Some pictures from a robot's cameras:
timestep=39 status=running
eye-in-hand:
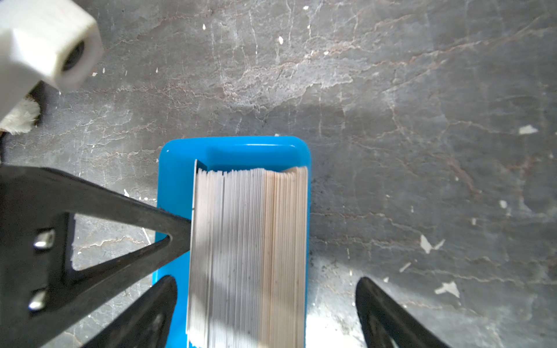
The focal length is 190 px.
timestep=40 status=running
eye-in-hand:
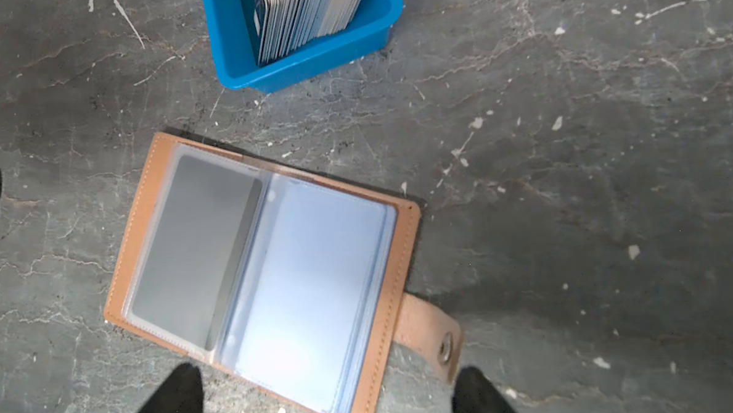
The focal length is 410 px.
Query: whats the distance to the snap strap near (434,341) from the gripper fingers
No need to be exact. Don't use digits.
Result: Eleven centimetres.
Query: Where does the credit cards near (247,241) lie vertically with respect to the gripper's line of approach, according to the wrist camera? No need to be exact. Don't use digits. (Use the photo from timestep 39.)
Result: Two centimetres up.
